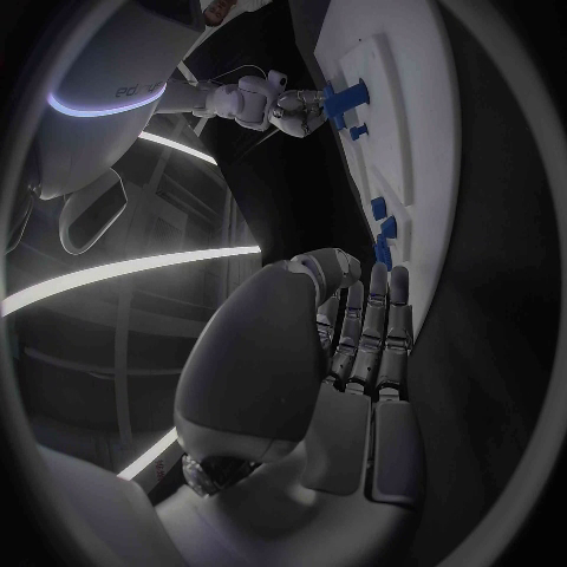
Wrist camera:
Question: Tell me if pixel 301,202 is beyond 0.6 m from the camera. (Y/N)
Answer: Y

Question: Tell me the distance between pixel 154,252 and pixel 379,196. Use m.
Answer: 2.18 m

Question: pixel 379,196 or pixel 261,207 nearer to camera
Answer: pixel 379,196

